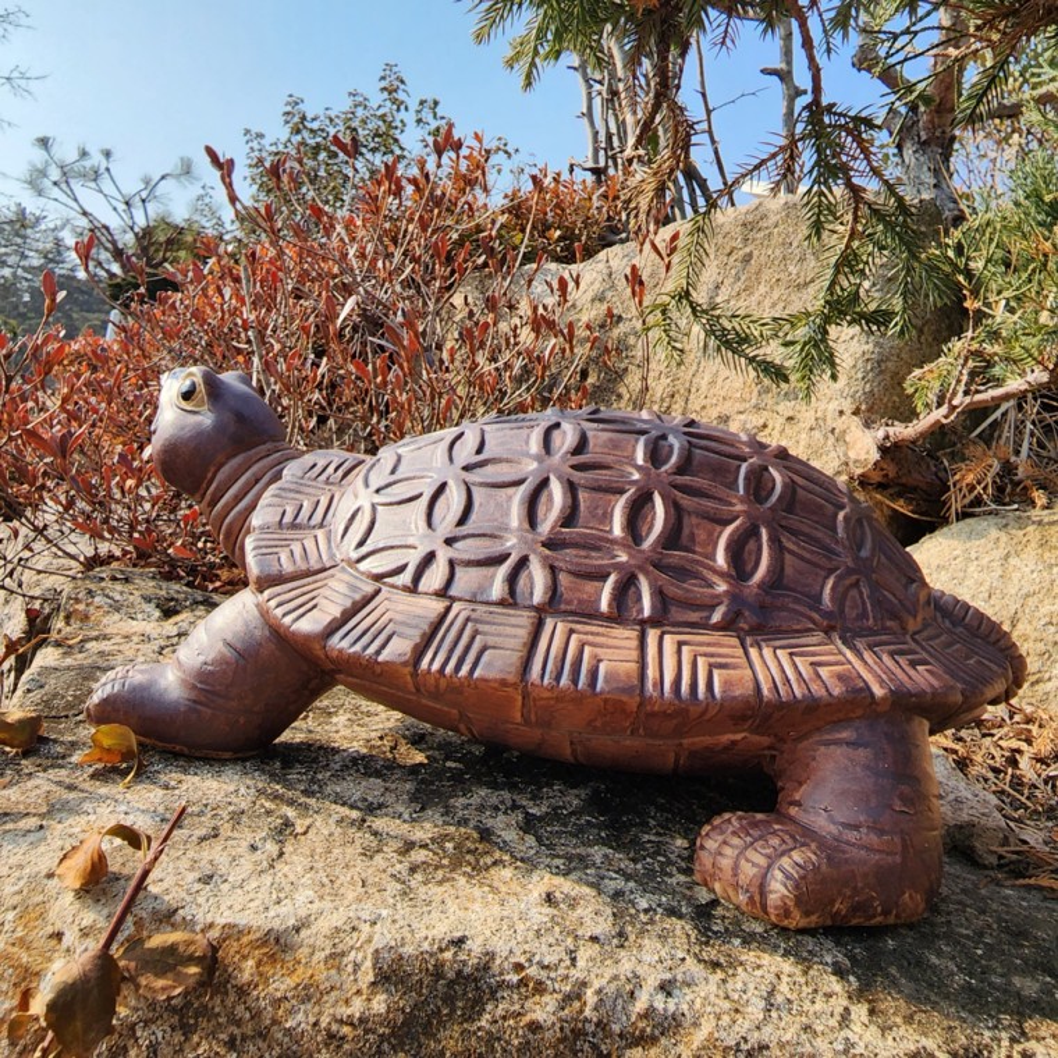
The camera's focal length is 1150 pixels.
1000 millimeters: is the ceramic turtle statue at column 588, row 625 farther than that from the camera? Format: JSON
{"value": false}

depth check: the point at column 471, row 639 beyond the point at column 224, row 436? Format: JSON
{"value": false}

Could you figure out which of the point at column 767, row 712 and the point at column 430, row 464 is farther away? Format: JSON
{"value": "point at column 430, row 464"}

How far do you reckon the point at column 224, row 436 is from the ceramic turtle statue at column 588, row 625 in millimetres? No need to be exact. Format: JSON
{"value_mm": 213}

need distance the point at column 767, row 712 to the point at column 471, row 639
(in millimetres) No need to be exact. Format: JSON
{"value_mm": 121}

